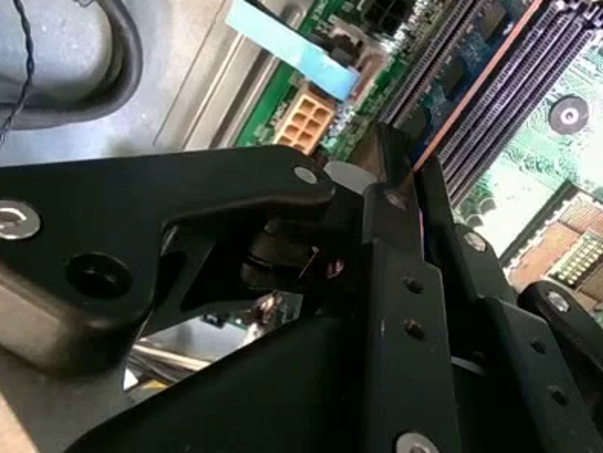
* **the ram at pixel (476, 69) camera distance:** 157 millimeters
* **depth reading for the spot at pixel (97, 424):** 68 millimeters
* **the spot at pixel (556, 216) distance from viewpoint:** 186 millimeters
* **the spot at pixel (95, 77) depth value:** 192 millimeters
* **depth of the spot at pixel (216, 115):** 191 millimeters
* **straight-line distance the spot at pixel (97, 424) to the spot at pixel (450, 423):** 38 millimeters
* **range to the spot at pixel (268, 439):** 67 millimeters
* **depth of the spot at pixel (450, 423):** 69 millimeters
